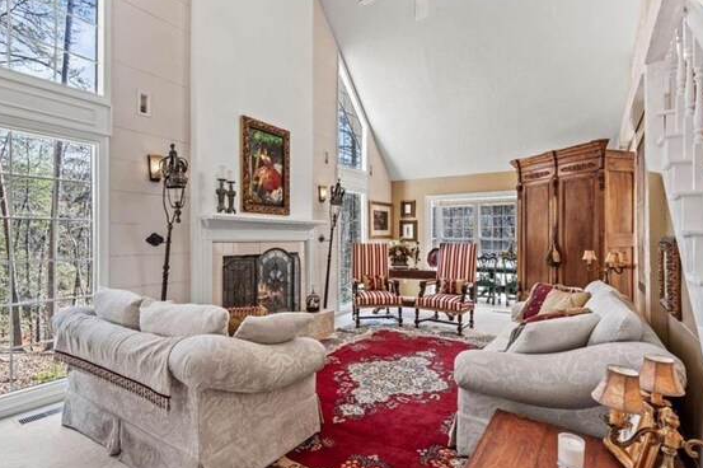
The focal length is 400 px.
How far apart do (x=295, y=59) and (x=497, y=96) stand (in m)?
3.06

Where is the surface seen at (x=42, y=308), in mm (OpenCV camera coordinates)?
(-2488, 600, 3091)

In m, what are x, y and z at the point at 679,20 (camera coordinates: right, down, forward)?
(1.51, -0.98, 1.92)

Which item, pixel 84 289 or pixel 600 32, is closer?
pixel 84 289

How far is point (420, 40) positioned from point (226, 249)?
13.4 feet

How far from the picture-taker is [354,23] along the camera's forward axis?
5.99m

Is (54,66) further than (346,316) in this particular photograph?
No

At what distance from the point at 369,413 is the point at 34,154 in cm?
327

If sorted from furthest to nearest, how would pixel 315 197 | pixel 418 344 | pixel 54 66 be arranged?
pixel 315 197 > pixel 418 344 > pixel 54 66

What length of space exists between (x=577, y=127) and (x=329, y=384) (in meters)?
5.36

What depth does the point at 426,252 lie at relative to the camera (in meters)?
7.97

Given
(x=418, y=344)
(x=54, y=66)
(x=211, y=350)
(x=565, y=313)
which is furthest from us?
(x=418, y=344)

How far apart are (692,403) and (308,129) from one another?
15.7ft

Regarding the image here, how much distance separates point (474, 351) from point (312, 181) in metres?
3.82

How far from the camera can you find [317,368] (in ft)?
7.87

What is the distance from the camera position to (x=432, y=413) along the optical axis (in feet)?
9.52

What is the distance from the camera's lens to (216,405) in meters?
1.90

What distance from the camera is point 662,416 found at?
1.27m

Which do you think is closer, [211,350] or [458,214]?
[211,350]

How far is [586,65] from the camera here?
17.7ft

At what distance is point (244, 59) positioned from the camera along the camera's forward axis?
4.60 m

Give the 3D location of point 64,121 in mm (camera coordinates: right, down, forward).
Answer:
(-2316, -905, 3111)

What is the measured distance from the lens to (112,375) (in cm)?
207
